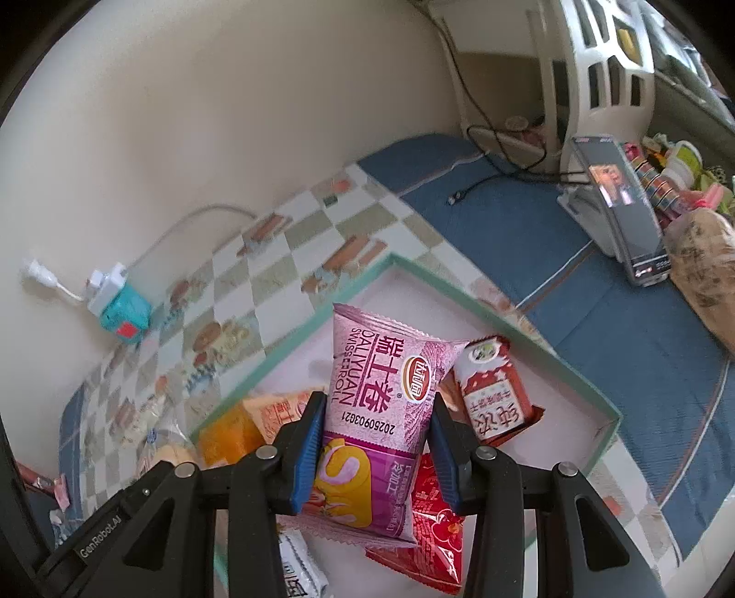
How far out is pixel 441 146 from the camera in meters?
0.398

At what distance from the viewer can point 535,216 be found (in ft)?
0.858

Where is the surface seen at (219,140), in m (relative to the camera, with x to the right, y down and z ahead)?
(-0.236, -0.284, 0.322)

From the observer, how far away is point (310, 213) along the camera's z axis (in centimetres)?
38.7

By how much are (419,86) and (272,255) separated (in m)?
0.407

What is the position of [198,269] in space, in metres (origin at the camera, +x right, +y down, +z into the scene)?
(-0.306, -0.096, 0.424)

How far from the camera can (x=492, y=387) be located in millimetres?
163

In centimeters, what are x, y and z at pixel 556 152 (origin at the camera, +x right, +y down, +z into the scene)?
(27.4, -25.6, 29.7)

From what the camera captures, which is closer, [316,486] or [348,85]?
[316,486]

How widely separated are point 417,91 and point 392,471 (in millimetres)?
564

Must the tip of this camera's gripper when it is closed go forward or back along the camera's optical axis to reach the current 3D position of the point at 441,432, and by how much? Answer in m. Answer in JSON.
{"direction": "back", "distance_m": 0.042}

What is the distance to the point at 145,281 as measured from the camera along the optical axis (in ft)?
1.330

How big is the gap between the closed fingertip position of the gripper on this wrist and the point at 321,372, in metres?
0.119

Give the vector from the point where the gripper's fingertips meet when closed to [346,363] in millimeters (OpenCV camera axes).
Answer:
(-11, -21, -20)

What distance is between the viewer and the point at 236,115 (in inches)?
12.07

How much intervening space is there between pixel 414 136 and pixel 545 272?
0.394 metres

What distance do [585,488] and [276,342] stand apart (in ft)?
0.901

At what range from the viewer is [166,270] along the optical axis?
41.8cm

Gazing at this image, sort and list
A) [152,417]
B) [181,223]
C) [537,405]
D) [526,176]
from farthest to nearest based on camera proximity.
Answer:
[181,223]
[526,176]
[152,417]
[537,405]

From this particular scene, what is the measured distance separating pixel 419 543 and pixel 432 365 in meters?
0.100

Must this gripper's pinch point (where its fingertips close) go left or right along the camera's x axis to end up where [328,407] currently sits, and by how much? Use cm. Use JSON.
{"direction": "left", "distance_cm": 1.8}

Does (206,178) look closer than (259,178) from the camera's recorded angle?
Yes

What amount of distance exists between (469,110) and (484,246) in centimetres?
36.4

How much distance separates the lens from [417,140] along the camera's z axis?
436 millimetres

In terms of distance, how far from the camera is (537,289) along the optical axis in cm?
21.8

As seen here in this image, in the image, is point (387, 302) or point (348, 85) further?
point (348, 85)

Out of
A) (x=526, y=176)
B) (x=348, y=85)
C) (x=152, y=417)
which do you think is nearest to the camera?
(x=152, y=417)
